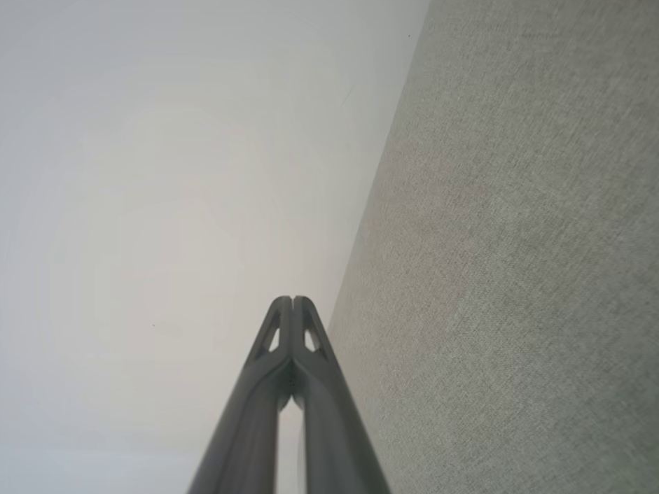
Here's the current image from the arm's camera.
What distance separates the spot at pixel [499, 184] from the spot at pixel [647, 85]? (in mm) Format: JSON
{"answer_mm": 71}

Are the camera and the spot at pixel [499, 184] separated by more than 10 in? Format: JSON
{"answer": false}

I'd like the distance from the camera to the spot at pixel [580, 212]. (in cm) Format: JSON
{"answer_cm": 14.3}

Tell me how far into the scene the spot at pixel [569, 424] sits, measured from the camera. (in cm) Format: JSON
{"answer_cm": 14.2}

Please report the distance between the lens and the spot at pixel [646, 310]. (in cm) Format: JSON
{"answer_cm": 12.0}

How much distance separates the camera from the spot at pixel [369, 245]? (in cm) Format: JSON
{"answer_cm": 36.8}

